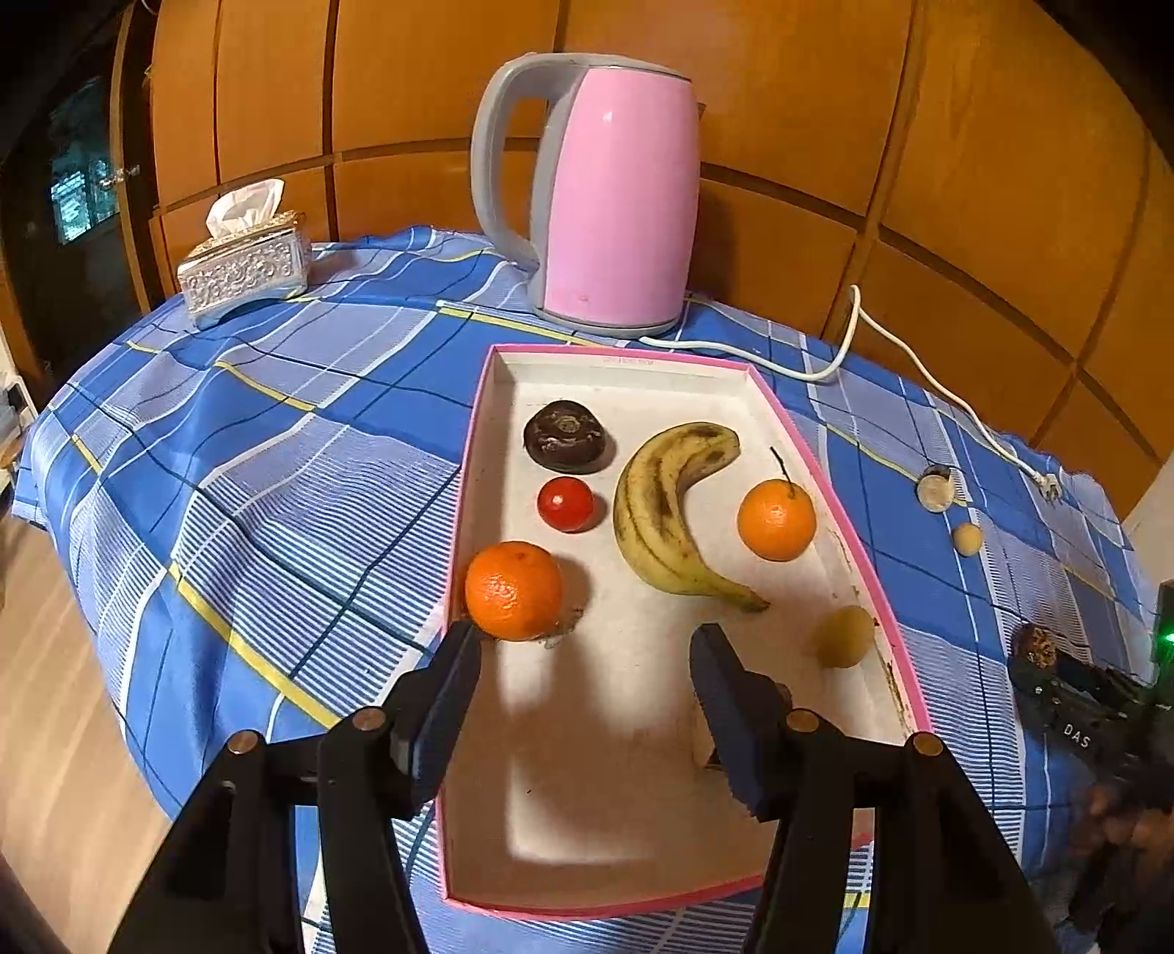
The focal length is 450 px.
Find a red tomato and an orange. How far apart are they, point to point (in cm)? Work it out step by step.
Red tomato: at (564, 498), depth ≈ 20.3 cm
Orange: at (511, 581), depth ≈ 15.5 cm
Gap in the image plane ≈ 3.4 cm
Depth gap = 20.3 - 15.5 = 4.8 cm
Distance = √(gap in the image plane² + depth gap²) = √(3.4² + 4.8²) = 5.9 cm
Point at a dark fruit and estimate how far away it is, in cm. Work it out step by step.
Location: (564, 439)
Opposite edges: (523, 434), (604, 438)
Apparent size = √((604 - 523)² + (438 - 434)²) = 81 px
Actual size ≈ 4.3 cm
Distance = focal length × actual size / apparent size = 450 × 4.3 / 81 = 23.9 cm
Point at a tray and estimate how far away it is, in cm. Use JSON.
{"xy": [577, 800], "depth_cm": 13.6}
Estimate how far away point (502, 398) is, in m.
0.280
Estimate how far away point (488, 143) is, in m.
0.235
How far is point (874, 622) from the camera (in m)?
0.172
